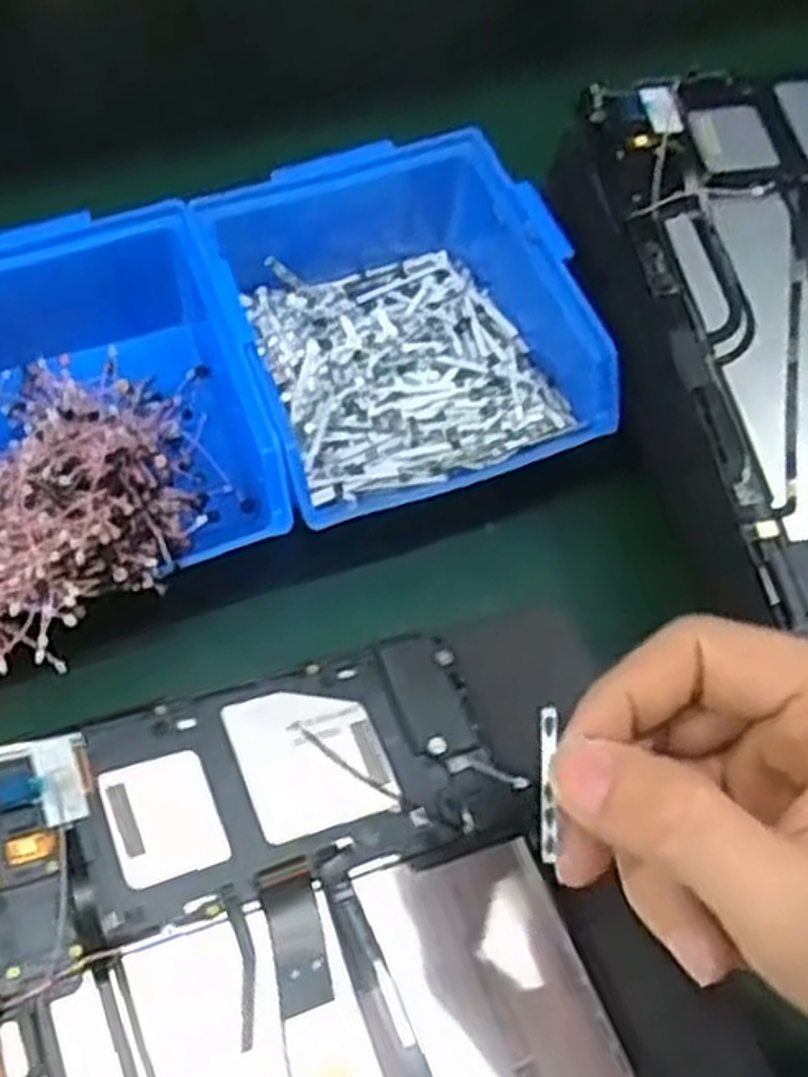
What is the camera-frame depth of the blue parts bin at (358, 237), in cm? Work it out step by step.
Opposite edges: (355, 148), (474, 485)
Actual size across the view ≈ 13.8 cm
Size in pixels = √((474 - 355)² + (485 - 148)²) = 357 px
Focal length ≈ 1080 px
Depth = focal length × actual size / size in pixels = 1080 × 13.8 / 357 = 41.7 cm
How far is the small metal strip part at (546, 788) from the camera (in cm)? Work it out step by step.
Opposite edges: (549, 704), (549, 865)
Actual size across the view ≈ 3.8 cm
Size in pixels = 865 - 704 = 161 px
Depth = focal length × actual size / size in pixels = 1080 × 3.8 / 161 = 25.5 cm
